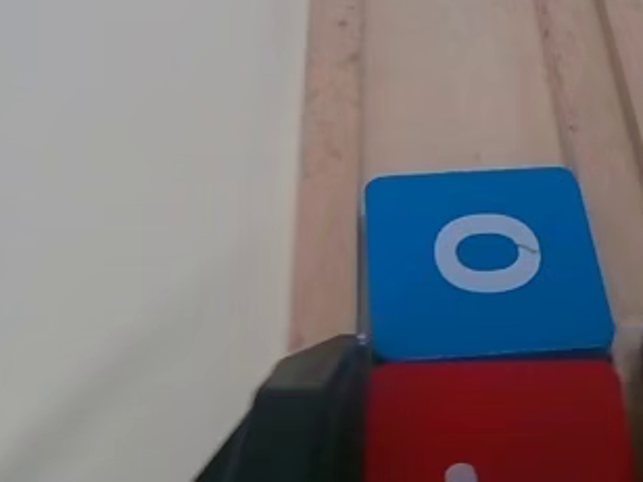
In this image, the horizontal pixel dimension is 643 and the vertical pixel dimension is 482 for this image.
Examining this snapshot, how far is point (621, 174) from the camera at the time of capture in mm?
125

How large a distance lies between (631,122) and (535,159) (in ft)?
0.056

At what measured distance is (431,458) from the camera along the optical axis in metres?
0.092

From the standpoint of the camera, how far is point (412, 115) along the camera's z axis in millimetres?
141

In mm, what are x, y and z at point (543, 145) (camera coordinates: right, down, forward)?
(37, -16, 133)

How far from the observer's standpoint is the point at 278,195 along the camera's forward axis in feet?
0.445

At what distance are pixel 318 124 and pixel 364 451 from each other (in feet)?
0.214

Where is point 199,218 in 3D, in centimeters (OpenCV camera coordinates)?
(-1.9, -0.3, 13.7)

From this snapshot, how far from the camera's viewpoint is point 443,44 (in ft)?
0.494

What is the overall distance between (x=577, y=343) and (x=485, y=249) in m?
0.019

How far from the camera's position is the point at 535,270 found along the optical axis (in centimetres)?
11.0

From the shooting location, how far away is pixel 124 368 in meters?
0.127

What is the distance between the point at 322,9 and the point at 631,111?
0.062 metres

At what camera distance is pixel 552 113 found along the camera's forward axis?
138 millimetres

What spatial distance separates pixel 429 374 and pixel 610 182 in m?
0.048

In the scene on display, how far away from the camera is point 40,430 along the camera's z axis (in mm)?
126

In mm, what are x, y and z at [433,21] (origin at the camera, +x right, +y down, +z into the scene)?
(21, -41, 155)
